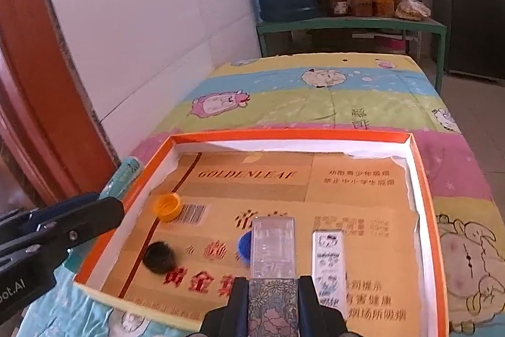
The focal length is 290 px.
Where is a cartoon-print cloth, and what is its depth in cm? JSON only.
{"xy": [324, 91], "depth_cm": 45.7}
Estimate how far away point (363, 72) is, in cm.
50.4
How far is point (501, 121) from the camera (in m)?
1.231
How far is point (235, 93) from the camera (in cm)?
50.7
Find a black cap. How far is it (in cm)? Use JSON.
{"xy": [158, 256], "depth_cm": 24.1}
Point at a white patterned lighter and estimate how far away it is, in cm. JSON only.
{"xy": [328, 264], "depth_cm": 21.1}
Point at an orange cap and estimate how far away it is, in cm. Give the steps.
Position in the image: (166, 207)
Endpoints: (155, 216), (180, 198)
Span in the image = √((180 - 155)² + (216 - 198)²) = 31 px
True span ≈ 3.2 cm
Distance = focal length · true span / span in the image = 290 · 3.2 / 31 = 29.9 cm
